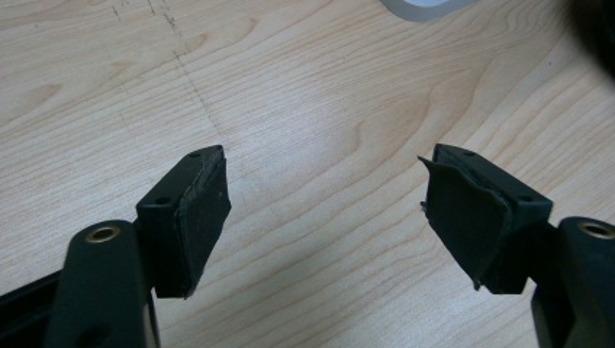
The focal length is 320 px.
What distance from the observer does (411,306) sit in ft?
0.46

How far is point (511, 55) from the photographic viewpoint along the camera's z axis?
212mm

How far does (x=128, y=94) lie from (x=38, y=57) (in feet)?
0.18

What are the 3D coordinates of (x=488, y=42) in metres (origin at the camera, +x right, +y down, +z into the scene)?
(0.124, -0.090, 0.214)

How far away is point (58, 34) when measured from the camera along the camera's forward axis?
0.18 metres

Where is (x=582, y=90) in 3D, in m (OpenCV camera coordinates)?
(0.181, -0.055, 0.206)

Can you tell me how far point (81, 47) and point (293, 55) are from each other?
4.77 inches

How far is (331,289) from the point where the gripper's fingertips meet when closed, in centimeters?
6.5

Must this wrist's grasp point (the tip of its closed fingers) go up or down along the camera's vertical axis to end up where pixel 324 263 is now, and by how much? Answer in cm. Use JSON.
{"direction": "down", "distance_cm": 4.5}

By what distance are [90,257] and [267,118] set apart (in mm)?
120

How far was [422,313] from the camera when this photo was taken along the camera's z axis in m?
0.14

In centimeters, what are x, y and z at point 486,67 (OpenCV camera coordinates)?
(11.7, -7.0, 20.5)

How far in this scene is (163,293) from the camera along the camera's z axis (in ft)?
0.26

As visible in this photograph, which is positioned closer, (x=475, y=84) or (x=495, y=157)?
(x=495, y=157)

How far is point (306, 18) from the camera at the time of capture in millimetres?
206

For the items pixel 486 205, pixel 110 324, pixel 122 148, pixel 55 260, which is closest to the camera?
pixel 110 324

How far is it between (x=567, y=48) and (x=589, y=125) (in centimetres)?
6.4

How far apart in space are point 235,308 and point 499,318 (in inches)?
4.69

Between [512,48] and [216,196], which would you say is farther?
[512,48]

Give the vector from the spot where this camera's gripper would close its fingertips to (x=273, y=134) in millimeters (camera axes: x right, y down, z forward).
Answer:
(-23, -17, 61)

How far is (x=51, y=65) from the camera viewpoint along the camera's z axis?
0.562ft

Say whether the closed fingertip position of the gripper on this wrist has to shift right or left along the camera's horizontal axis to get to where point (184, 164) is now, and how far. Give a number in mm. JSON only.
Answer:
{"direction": "left", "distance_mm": 40}

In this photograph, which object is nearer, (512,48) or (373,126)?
(373,126)

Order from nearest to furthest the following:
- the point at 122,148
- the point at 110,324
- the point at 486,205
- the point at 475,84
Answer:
the point at 110,324, the point at 486,205, the point at 122,148, the point at 475,84

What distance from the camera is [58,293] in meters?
0.06

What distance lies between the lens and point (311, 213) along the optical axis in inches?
6.04

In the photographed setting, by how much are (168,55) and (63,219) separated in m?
0.10
